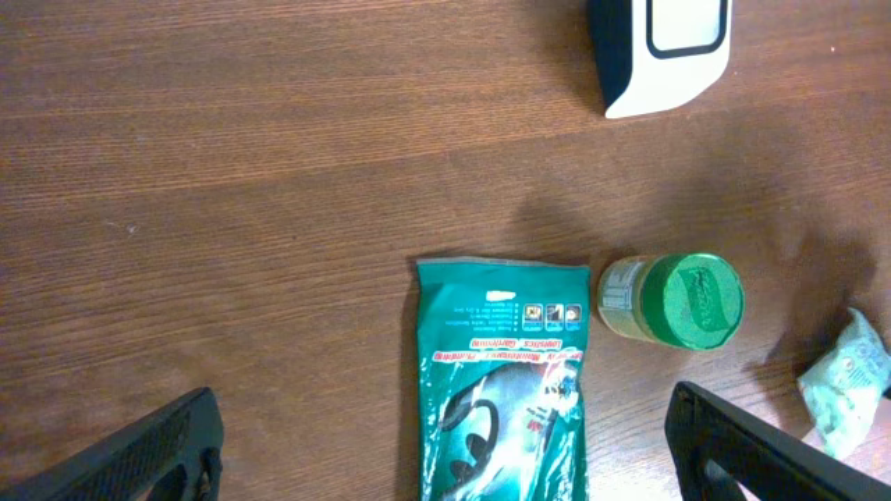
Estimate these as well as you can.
Would cropping away the right half of the photo leave the green-lidded jar at 670,297 in it? no
In a pixel editor, which arrow, left or right, would you hold to drag a marker placed on the green-lidded jar at 670,297 over to the packet at 503,308? left
